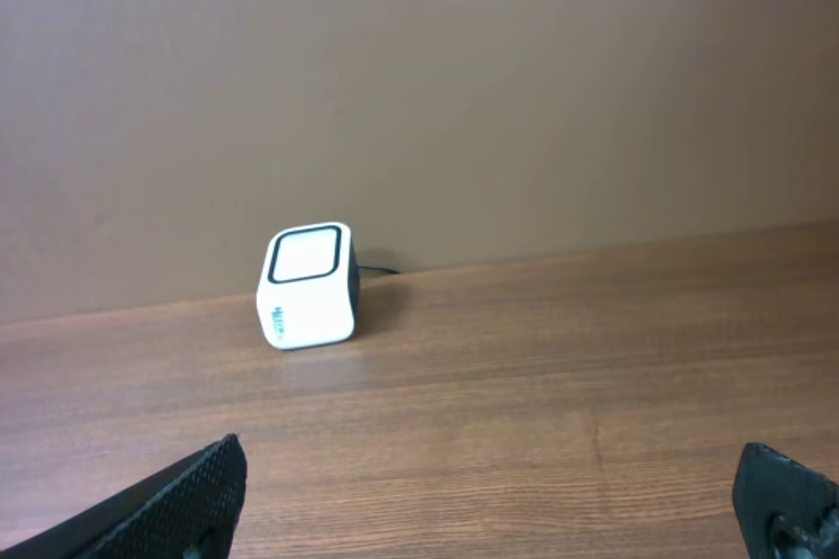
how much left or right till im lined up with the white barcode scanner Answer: Left: 17.6 cm
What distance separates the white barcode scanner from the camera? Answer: 48.7 cm
